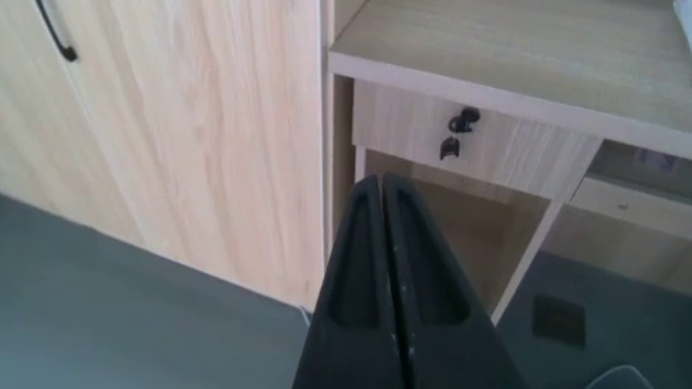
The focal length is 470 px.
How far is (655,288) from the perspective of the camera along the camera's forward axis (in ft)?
3.802

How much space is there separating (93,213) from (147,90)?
48.1cm

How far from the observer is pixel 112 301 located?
3.526ft

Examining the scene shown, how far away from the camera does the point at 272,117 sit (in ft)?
2.072

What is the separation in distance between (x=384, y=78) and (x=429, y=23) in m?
0.114

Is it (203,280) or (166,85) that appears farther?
(203,280)

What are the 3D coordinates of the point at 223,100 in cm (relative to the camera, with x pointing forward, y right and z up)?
(64.0, -16.6, 12.8)

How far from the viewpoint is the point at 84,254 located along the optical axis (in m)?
1.156

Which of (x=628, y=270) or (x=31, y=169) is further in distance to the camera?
(x=628, y=270)

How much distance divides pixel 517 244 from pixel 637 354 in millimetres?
560

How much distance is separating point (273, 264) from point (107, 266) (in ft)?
1.655

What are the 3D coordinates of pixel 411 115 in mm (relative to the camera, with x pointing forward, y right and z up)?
(567, 79, 94)

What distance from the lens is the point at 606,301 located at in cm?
113.5

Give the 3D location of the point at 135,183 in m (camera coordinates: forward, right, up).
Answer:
(0.867, -0.392, 0.020)

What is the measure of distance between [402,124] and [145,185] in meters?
0.525

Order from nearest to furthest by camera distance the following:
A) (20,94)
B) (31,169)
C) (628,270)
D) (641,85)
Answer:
(641,85)
(20,94)
(31,169)
(628,270)

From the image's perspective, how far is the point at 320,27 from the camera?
20.36 inches

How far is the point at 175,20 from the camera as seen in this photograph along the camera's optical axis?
1.869 feet

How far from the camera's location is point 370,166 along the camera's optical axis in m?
0.695

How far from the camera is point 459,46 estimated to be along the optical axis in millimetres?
549

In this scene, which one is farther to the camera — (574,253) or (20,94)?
(574,253)

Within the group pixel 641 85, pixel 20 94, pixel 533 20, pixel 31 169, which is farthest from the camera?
pixel 31 169

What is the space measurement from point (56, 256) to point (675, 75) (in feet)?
4.223
